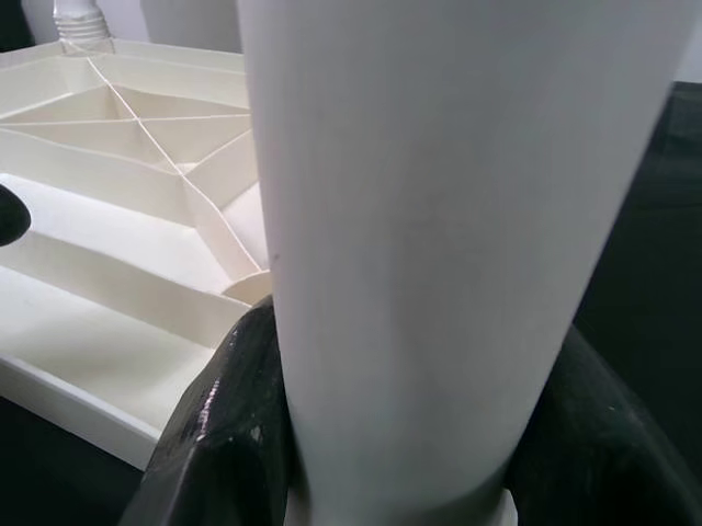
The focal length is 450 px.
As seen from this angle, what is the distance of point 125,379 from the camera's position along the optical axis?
0.152m

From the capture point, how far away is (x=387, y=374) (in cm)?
5.1

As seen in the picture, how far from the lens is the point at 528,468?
0.201 ft

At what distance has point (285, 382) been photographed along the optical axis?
2.40 inches

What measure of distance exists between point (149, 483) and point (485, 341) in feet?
0.146

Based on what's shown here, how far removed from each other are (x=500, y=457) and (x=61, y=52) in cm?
44.9

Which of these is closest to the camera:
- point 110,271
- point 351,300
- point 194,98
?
point 351,300

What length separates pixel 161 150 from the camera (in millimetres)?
258

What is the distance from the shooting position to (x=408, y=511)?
0.061 meters

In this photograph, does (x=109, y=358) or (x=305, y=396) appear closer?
(x=305, y=396)

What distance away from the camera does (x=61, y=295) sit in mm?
187

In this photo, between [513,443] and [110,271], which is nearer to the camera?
[513,443]

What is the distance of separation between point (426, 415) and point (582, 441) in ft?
0.066

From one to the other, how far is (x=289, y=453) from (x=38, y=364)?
13.5cm

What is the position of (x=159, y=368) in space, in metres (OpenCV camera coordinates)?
(-0.067, 0.039, 0.157)

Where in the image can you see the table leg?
[439,242]

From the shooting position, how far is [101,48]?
379mm

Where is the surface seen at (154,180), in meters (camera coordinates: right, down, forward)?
(-0.100, -0.040, 0.226)
